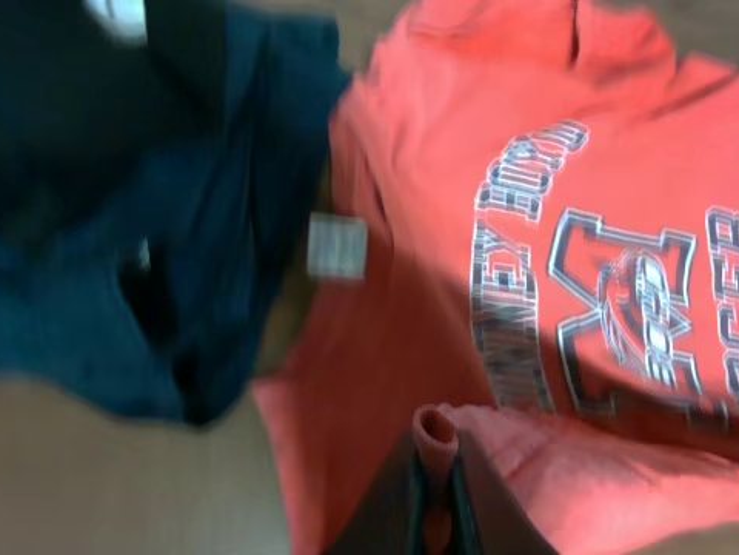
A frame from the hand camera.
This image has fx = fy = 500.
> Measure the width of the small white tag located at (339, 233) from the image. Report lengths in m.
0.035 metres
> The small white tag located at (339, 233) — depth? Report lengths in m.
0.315 metres
